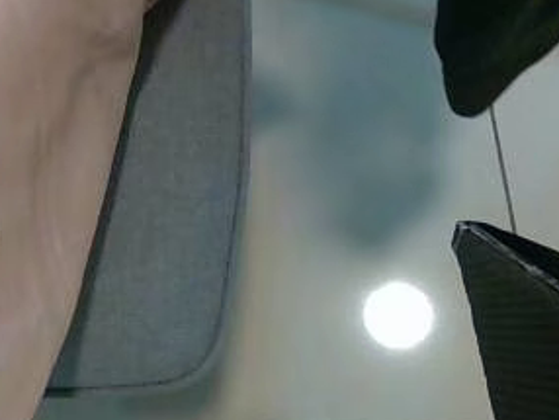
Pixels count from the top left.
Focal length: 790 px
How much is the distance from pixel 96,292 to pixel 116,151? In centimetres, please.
7.8 centimetres
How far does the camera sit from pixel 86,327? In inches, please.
16.8 inches
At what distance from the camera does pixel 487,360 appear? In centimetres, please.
11.4 centimetres
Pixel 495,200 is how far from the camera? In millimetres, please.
833 millimetres
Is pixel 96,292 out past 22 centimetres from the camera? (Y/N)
Y
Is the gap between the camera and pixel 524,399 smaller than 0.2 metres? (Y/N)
Y
